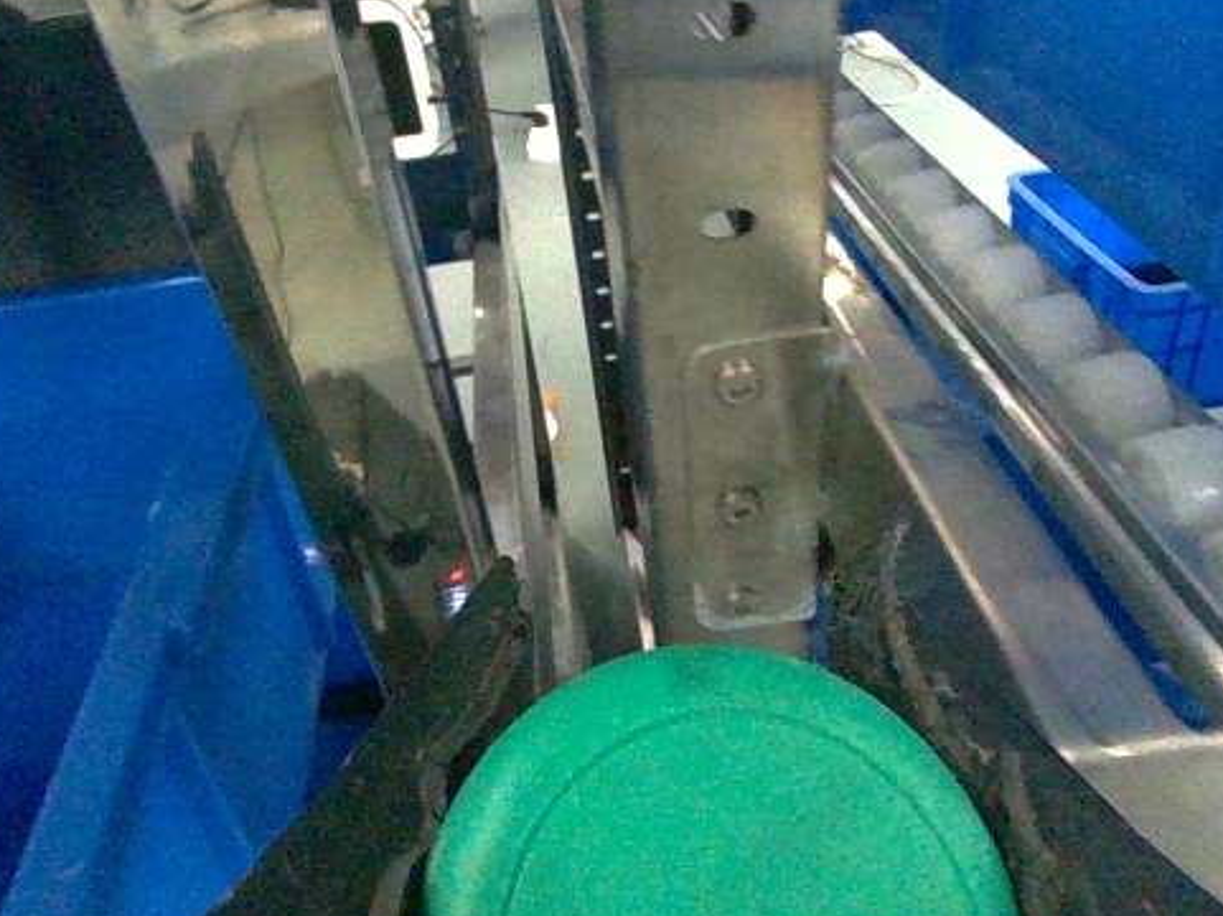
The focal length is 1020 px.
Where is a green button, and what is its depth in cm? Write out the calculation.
Pixel: (723, 810)
Opposite edges: (456, 797), (967, 797)
Size in the image = 967 − 456 = 511 px
True size ≈ 3.4 cm
Depth = focal length × true size / size in the image = 1020 × 3.4 / 511 = 6.8 cm
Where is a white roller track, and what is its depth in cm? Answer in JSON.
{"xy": [1132, 418], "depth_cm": 31.3}
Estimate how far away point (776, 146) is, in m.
0.21
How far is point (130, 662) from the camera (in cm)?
27.0
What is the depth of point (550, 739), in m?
0.07
